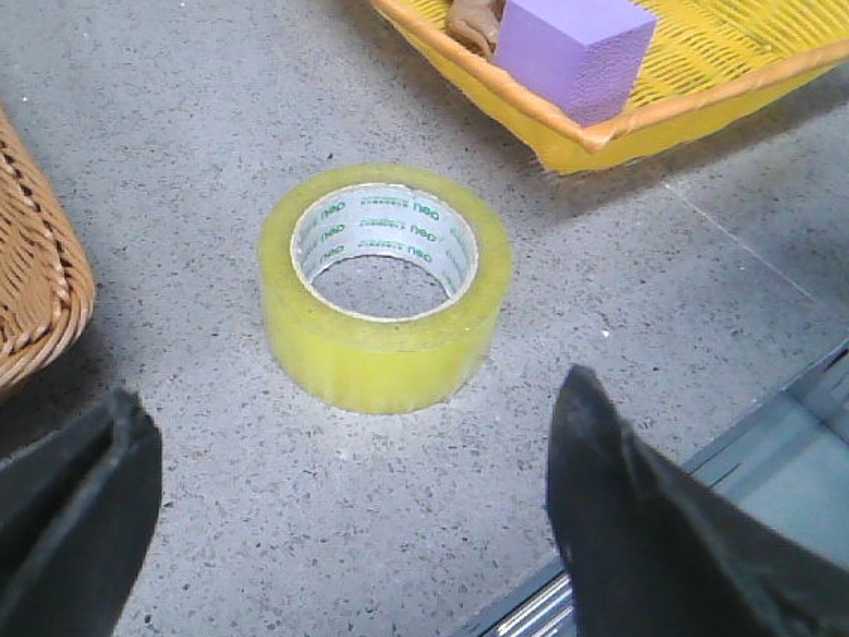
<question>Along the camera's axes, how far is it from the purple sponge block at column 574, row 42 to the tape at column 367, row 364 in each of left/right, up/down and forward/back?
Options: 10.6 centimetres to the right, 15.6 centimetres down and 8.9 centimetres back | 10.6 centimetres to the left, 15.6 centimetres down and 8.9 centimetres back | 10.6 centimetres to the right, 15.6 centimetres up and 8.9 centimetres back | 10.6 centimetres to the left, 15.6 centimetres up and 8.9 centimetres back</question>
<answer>10.6 centimetres to the left, 15.6 centimetres down and 8.9 centimetres back</answer>
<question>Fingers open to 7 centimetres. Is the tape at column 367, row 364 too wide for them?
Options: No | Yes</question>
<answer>Yes</answer>
